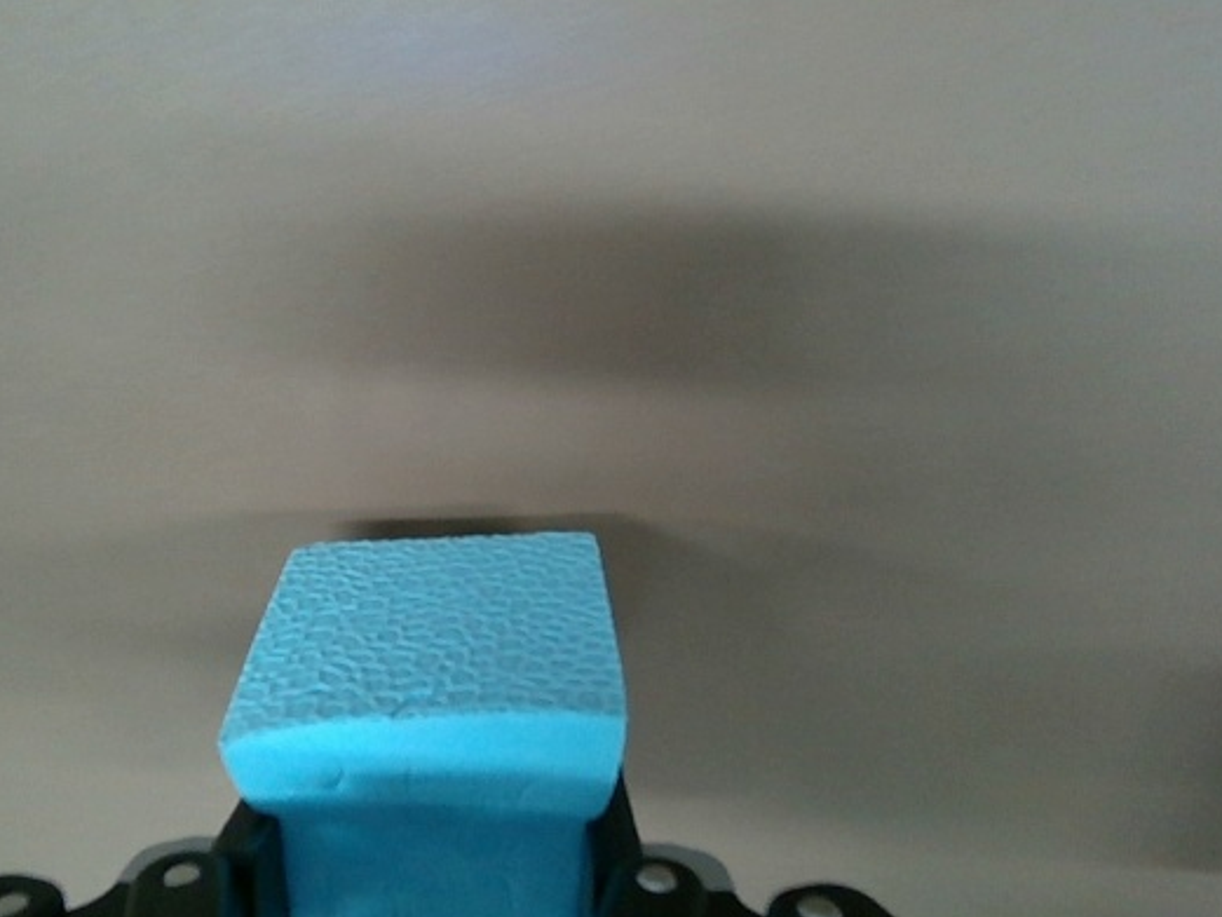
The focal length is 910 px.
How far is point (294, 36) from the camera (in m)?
0.166
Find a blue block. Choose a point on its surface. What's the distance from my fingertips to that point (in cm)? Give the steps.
Where the fingertips would meet: at (448, 800), depth ≈ 16.4 cm
Blue block: at (425, 718), depth ≈ 12.8 cm
Ahead = object depth - fingertip depth = 12.8 - 16.4 = -3.6 cm
Right of the fingertips ≈ -0.1 cm
Down from the fingertips ≈ -2.5 cm
Distance = √(ahead² + right² + down²) = √((-3.6)² + (-0.1)² + (-2.5)²) = 4.4 cm
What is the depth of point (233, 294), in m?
0.185
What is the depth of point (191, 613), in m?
0.213
